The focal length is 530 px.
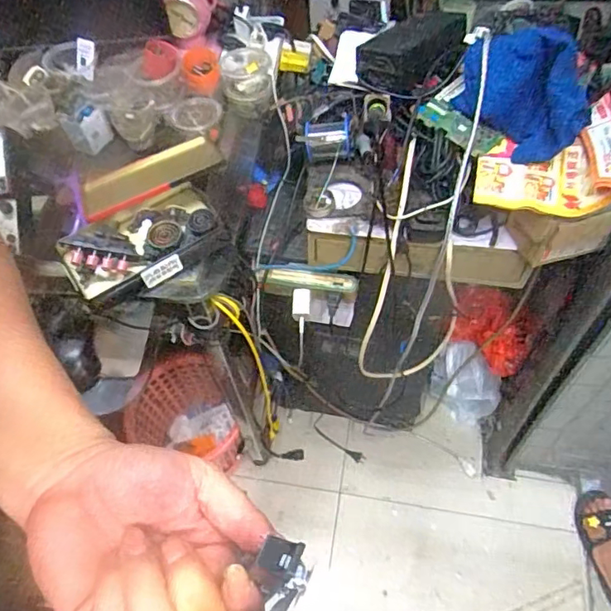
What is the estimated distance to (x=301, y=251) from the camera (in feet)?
2.90

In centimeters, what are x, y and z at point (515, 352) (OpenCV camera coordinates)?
(43.3, 9.7, 109.4)

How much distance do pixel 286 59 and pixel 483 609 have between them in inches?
48.03

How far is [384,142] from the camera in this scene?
78.4cm

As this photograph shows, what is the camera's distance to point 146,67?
2.641 feet

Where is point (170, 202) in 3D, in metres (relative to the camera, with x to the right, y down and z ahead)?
(-0.184, -0.141, 0.724)

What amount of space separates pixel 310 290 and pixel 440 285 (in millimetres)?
209

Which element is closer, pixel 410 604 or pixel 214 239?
pixel 214 239

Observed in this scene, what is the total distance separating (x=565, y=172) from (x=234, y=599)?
639 millimetres

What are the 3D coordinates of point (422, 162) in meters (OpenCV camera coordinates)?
(0.164, -0.200, 0.744)

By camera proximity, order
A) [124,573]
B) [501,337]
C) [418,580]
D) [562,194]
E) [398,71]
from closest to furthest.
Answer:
[124,573], [562,194], [398,71], [501,337], [418,580]

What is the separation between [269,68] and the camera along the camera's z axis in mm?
824

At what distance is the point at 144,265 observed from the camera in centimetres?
66.7

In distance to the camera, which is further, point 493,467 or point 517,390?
point 493,467

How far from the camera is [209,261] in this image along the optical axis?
0.68 m

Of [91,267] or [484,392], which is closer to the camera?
[91,267]

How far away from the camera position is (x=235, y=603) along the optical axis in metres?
0.25

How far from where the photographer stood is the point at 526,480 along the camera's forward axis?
4.388 feet

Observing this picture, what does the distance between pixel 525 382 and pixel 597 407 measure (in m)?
0.14

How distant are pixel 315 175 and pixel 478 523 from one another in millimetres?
954

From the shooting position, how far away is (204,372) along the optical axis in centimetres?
125.3

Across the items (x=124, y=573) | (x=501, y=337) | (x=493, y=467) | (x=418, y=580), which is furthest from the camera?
(x=493, y=467)

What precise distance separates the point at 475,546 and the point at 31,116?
1.27 meters
